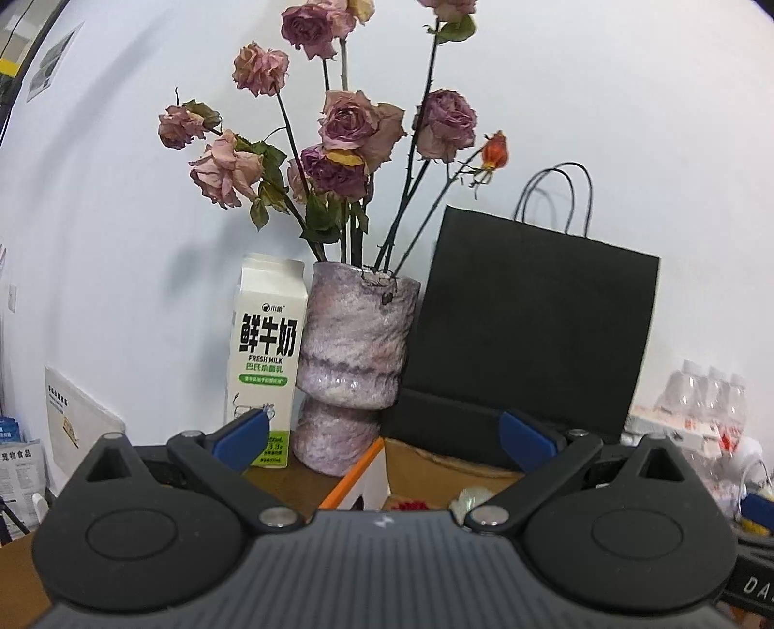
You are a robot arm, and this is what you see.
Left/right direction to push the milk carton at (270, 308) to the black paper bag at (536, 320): right.
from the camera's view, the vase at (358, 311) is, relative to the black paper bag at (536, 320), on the left.
